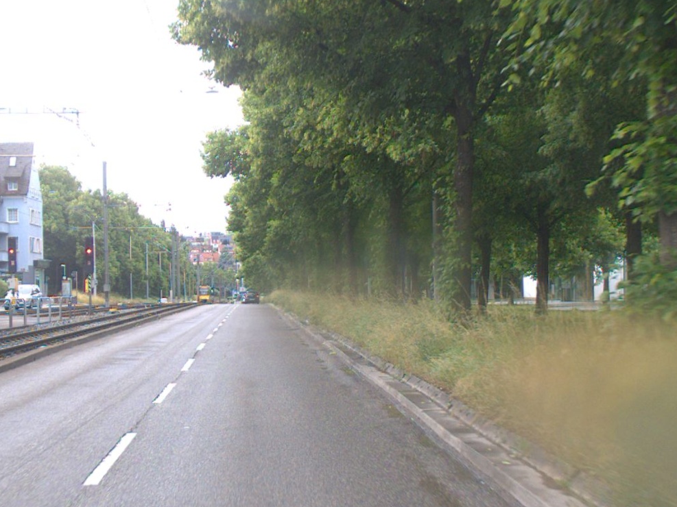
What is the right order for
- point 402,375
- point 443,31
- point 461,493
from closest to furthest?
point 461,493, point 402,375, point 443,31

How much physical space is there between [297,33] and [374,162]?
834cm

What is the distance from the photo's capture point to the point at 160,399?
48.5 feet

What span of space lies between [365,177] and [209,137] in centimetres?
1095

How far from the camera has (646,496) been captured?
5931 millimetres

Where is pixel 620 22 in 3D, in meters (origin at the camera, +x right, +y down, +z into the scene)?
(2.26, -1.76, 9.09)

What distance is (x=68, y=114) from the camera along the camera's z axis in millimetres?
39458

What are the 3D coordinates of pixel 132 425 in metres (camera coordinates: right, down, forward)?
(-2.24, 1.78, 11.88)

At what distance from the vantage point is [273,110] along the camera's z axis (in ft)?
93.1

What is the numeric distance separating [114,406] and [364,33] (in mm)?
8911

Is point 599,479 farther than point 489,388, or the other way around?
point 489,388

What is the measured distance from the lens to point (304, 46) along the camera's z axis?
20.9m

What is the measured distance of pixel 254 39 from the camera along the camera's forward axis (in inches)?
767

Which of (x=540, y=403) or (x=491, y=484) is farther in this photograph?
(x=540, y=403)

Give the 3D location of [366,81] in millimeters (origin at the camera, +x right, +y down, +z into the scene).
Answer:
(478, -2818, 19159)

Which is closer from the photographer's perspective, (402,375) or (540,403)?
(540,403)

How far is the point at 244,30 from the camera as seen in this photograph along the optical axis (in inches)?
669

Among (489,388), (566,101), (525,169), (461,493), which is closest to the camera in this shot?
(461,493)

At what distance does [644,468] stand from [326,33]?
1480 centimetres

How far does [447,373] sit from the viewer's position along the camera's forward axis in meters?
13.6

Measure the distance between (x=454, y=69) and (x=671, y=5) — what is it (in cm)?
1107

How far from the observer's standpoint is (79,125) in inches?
1562

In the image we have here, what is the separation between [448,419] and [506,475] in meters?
3.00
